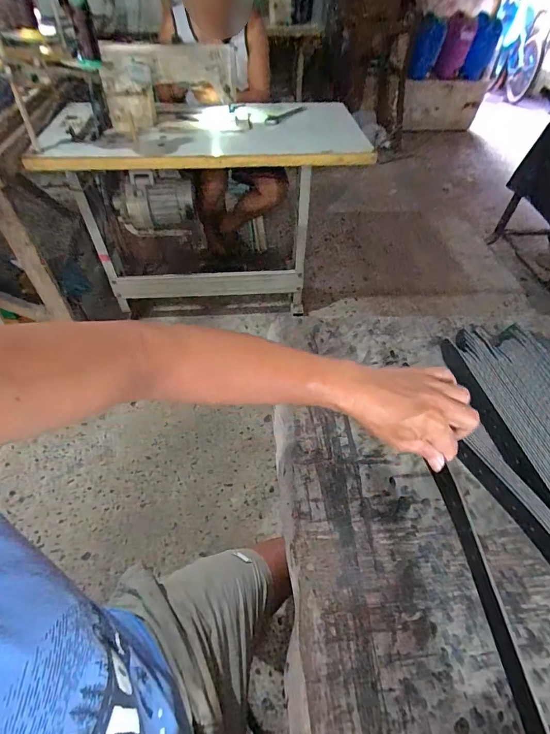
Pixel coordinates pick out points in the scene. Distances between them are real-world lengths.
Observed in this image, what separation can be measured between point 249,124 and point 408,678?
1525 millimetres

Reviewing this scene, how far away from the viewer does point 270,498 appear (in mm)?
1230

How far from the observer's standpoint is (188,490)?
1.245 m

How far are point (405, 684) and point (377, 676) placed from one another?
0.088ft

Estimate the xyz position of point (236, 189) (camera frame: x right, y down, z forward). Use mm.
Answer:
(-185, -854, 1831)

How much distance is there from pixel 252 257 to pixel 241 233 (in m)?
0.168

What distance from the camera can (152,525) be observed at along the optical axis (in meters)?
1.171

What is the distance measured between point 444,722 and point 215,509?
947 millimetres

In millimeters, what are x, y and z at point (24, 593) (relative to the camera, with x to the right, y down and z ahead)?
(-138, 125, 209)

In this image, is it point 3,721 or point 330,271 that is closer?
point 3,721

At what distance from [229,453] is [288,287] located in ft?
2.475

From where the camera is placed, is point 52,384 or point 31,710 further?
point 52,384

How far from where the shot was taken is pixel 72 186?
1157 millimetres

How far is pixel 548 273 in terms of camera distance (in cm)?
211.6

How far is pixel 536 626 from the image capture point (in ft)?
1.248

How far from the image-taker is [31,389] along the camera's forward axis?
0.259 meters

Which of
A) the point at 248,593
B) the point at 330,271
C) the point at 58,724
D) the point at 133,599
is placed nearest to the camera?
the point at 58,724

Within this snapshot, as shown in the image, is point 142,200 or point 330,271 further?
point 330,271

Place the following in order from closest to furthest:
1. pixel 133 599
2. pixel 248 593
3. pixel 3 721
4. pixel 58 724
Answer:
pixel 3 721 → pixel 58 724 → pixel 133 599 → pixel 248 593

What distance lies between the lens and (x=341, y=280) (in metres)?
2.078

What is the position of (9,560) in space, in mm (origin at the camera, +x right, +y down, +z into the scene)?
(-149, 109, 213)

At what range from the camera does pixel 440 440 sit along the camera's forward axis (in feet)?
1.189

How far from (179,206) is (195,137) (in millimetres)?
215
